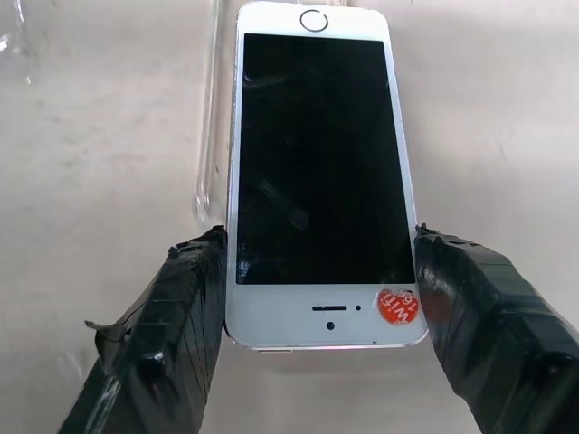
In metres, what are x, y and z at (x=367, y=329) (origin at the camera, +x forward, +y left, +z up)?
(0.095, -0.022, -0.030)

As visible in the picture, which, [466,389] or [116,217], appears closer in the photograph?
[466,389]

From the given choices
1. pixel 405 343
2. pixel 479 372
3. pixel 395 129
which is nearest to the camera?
pixel 479 372

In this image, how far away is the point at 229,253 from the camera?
99mm

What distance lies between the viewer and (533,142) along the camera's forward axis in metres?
0.155

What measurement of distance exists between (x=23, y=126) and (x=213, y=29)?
0.279 feet

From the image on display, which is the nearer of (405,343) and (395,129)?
(405,343)

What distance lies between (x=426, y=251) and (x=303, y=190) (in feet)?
0.125

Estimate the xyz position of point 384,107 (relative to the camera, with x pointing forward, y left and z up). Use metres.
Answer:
(0.119, -0.034, 0.037)

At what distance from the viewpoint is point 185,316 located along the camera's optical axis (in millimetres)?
62

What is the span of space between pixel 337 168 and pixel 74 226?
0.094m

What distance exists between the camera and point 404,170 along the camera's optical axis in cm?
11.2

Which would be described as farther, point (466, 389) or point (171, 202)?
point (171, 202)

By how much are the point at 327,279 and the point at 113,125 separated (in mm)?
102

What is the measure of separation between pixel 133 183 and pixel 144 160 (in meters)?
0.010

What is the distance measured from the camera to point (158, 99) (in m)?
0.143

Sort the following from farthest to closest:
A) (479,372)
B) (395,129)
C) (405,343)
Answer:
(395,129) > (405,343) > (479,372)

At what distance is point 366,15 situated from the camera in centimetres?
13.1

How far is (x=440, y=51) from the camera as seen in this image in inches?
6.42

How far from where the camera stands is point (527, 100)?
0.530ft

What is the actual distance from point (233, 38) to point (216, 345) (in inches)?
5.04

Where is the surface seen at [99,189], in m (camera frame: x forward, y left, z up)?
(0.131, 0.068, 0.010)

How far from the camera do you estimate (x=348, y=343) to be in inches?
3.70
